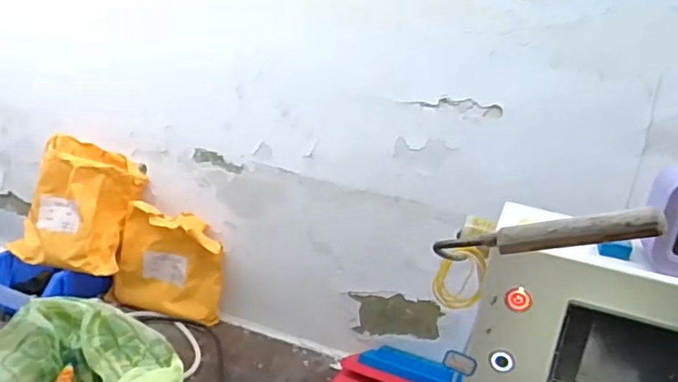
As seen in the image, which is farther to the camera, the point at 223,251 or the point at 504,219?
the point at 223,251

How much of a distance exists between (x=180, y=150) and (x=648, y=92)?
0.63 meters

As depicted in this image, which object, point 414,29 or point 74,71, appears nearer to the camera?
point 414,29

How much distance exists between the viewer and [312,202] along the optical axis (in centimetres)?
81.2

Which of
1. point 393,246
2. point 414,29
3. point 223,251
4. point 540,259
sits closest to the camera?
point 540,259

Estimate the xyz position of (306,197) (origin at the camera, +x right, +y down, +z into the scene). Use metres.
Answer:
(-0.045, 0.010, 0.813)

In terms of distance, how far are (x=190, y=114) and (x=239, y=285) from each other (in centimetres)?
26.9

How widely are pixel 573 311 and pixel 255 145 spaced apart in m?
0.51

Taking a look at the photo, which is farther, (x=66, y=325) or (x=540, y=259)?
(x=66, y=325)

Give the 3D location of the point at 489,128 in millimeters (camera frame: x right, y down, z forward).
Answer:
(184, -76, 704)

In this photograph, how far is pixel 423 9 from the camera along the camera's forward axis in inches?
27.37

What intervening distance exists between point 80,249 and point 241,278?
0.784 ft

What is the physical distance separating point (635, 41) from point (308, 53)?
1.269 ft

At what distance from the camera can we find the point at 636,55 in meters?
0.61

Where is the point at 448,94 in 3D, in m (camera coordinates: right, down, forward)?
(0.135, -0.120, 0.714)

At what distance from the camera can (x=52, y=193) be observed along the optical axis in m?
0.86

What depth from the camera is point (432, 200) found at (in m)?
0.75

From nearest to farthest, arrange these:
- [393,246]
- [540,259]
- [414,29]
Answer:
[540,259] → [414,29] → [393,246]

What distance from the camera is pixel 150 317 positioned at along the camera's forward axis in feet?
2.98

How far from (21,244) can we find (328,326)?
48.3cm

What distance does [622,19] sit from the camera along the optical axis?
0.60 metres

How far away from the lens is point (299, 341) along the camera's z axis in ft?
2.90

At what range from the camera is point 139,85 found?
870mm
